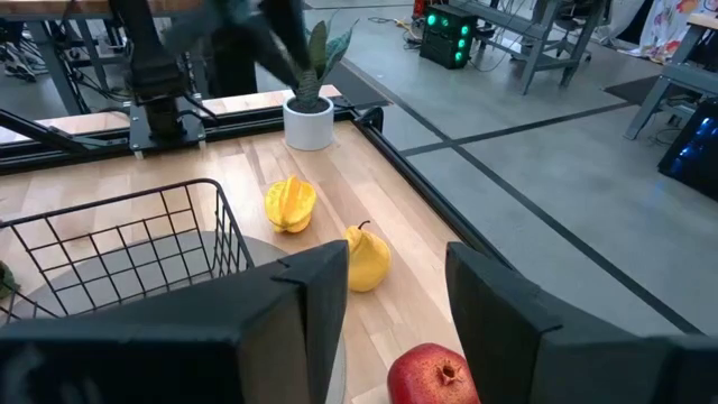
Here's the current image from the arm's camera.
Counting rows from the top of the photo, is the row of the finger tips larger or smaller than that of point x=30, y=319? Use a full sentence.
The row number is smaller for the finger tips.
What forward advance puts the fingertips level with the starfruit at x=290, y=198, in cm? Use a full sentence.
For the fingertips to be even with the starfruit at x=290, y=198, the arm must advance 37.4 centimetres.
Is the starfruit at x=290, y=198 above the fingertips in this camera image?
Yes.
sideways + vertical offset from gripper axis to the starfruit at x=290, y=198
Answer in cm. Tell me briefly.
Shift 10.8 centimetres left and 11.9 centimetres down.
